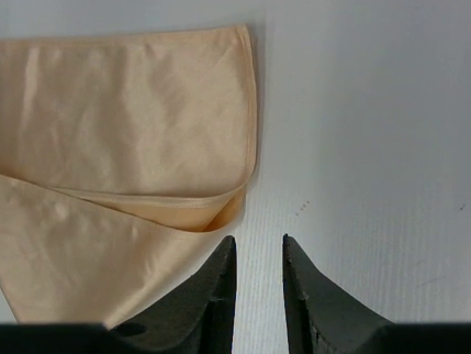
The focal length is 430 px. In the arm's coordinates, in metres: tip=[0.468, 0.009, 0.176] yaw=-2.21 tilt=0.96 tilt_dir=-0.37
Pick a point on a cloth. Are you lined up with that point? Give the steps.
Cloth: pixel (98, 156)
Where the gripper would land if it went straight down: (343, 221)
Gap right in the picture ≈ -0.215 m
Gap up in the picture ≈ 0.055 m
Picture right, in the arm's axes = (cos(yaw), sin(yaw)) = (cos(-2.21), sin(-2.21)) = (-0.597, -0.803)
Picture up, in the arm's axes = (-sin(yaw), cos(yaw)) = (0.803, -0.597)
Move = gap right · picture right + gap up · picture up = -0.215 · (-0.597, -0.803) + 0.055 · (0.803, -0.597) = (0.173, 0.140) m
Goal = tip + move = (0.468, 0.009) + (0.173, 0.140) = (0.641, 0.149) m
Distance to move = √(0.173² + 0.140²) = 0.223 m
Lined up (within 0.02 m)? 0.223 ≥ 0.02, so no
